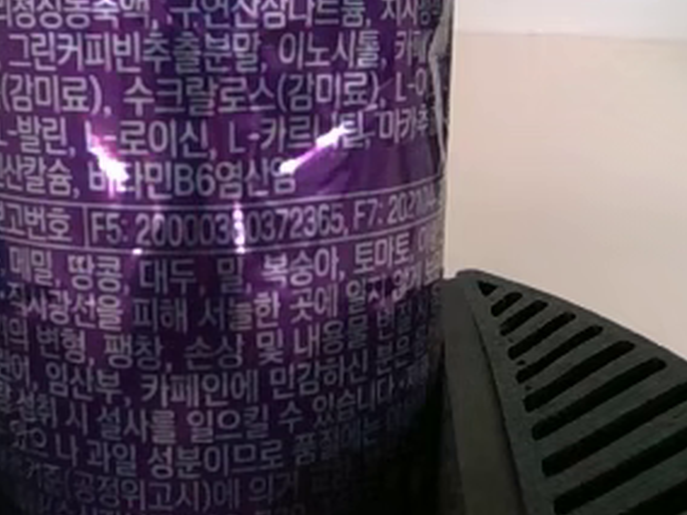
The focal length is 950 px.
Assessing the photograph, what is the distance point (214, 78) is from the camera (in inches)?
3.26

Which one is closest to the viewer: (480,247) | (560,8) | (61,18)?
(61,18)

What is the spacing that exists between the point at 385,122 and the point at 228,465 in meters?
0.037

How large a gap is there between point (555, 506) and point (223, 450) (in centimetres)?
3.1

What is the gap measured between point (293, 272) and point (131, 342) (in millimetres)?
17

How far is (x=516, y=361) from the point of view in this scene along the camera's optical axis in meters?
0.107

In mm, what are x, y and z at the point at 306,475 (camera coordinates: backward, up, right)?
(-96, -22, -4)

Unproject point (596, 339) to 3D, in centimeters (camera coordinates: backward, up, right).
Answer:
(-10.9, -0.9, 2.8)

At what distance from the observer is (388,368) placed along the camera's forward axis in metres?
0.100

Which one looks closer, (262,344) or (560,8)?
(262,344)

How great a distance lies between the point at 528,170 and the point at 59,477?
29.9 cm

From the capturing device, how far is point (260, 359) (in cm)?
9.1

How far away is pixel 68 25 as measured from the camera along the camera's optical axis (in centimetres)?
8.1

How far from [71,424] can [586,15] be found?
37.3 centimetres

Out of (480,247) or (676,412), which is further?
(480,247)

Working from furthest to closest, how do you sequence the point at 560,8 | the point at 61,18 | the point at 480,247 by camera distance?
the point at 560,8 → the point at 480,247 → the point at 61,18

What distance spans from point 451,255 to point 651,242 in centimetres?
8.0

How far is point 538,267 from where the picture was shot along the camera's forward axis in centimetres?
34.3

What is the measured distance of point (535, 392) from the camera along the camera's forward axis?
10.1 centimetres

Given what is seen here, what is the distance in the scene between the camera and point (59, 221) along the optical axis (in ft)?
0.283

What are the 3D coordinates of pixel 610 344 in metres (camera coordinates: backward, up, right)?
(-0.107, -0.009, 0.029)

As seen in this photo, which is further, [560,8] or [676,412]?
[560,8]

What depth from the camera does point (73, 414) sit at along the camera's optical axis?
9.1cm
